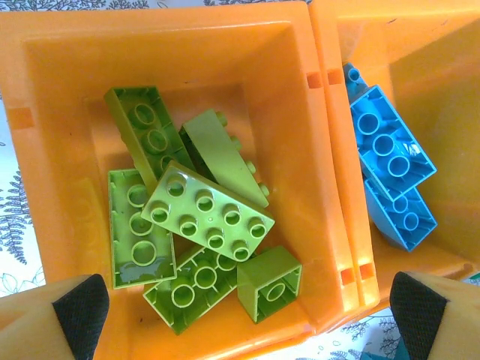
Which way should the lime green lego @ <142, 245> be pushed to move it toward the nearest side edge of the photo, left or right? Left.
If the blue brick @ <406, 221> were in the middle of the frame, which direction, right or left, would the camera turn to put the lime green lego @ <142, 245> there instead? Left.
